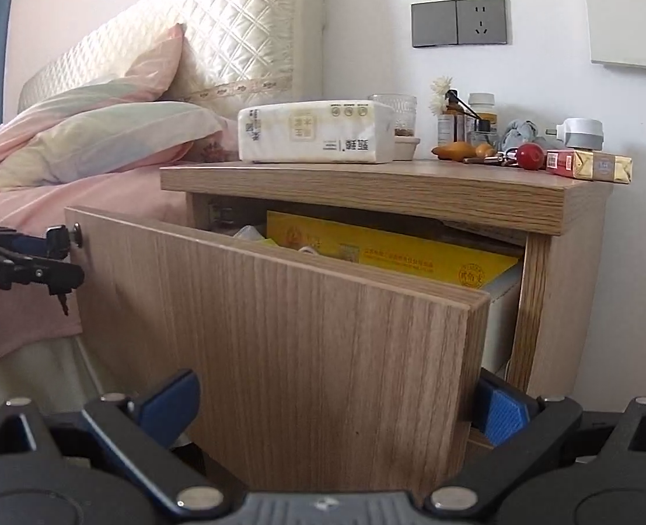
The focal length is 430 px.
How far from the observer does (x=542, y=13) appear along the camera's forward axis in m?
0.549

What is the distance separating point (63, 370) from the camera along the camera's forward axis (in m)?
0.432

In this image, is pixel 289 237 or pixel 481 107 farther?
pixel 481 107

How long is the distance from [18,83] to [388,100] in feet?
8.485

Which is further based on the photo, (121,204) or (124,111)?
(124,111)

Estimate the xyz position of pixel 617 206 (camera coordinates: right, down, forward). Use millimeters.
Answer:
(456, -90, 559)

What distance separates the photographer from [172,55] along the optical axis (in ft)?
2.729

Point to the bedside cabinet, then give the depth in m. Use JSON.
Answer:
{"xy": [379, 190], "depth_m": 0.268}

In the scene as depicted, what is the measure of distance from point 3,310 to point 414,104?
615 millimetres

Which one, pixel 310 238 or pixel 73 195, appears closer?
pixel 310 238

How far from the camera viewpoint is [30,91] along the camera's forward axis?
61.12 inches

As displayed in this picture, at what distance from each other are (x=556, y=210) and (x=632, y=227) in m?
0.506

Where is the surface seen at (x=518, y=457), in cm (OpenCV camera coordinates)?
(3.4, 3.4, 6.4)

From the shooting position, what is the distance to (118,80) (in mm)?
762

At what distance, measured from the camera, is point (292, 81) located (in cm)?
74.1

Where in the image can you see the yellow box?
(391,252)

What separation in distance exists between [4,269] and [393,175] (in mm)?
266

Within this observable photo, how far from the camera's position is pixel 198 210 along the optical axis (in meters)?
0.471

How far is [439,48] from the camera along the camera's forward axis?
0.672m
